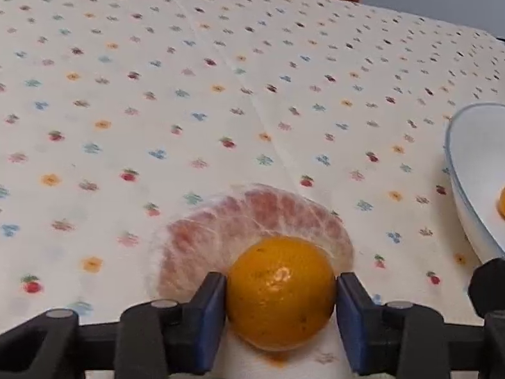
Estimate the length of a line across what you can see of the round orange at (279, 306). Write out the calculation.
Physical size ~ 3.7 cm
Edge pixels: (276, 351), (284, 236)
Apparent size = sqrt((284 - 276)**2 + (351 - 236)**2) = 115 px
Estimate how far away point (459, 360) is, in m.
0.095
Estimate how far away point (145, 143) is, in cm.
23.1
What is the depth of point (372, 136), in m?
0.291
